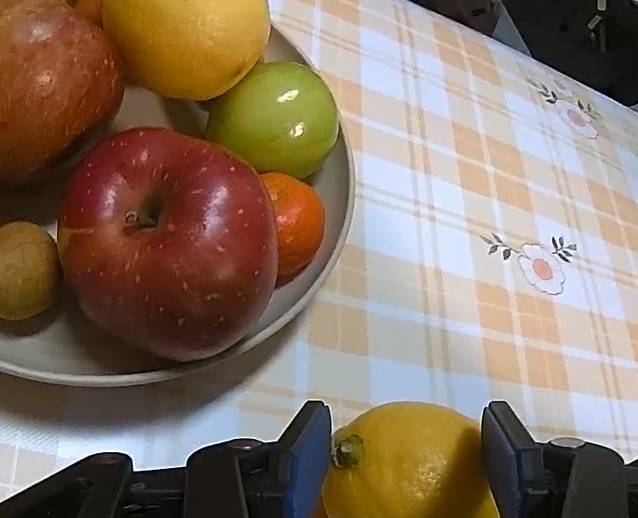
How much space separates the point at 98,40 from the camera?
0.564 feet

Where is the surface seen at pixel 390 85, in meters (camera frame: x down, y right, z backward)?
(-0.095, 0.037, -0.329)

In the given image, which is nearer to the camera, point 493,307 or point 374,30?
point 493,307

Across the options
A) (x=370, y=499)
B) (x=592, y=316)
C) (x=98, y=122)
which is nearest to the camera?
(x=370, y=499)

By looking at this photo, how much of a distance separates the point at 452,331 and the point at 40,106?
18.2cm

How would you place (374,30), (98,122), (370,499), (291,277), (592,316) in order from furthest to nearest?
1. (374,30)
2. (592,316)
3. (291,277)
4. (98,122)
5. (370,499)

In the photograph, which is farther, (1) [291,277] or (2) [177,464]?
(1) [291,277]

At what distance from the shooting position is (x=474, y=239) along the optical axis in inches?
11.54

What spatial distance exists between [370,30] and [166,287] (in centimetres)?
25.8

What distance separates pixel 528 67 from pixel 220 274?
0.357 meters

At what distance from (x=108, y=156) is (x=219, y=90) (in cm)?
6.2

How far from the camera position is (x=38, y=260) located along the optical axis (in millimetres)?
163

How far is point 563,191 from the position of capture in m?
0.351

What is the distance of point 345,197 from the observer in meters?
0.232

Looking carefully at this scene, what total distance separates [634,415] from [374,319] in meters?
0.151

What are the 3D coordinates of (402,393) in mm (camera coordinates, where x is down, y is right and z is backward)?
(51, 31, -230)

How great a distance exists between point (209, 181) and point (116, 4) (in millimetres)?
80

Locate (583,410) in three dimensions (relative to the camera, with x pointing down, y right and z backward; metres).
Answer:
(0.071, 0.122, -0.265)

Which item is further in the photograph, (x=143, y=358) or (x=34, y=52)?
(x=143, y=358)

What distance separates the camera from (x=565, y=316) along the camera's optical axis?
29.4cm

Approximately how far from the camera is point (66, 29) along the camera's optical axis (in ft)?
0.534

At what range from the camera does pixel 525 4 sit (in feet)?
3.811

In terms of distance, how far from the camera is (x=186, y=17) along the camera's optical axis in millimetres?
187
